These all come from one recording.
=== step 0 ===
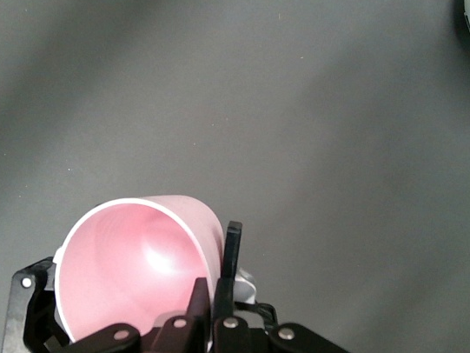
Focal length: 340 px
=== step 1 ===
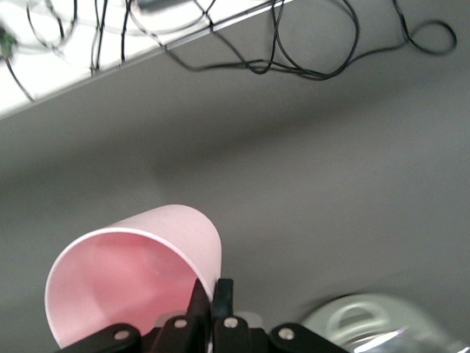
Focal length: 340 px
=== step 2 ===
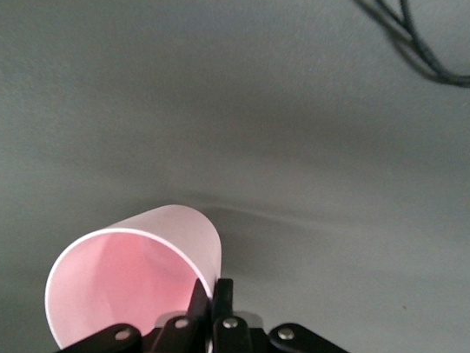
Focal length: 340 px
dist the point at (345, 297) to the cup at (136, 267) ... 15.8 cm
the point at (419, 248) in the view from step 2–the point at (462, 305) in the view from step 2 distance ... 5.9 cm
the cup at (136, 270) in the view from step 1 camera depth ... 23.1 cm
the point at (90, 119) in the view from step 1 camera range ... 55.3 cm
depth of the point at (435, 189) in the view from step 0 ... 55.5 cm
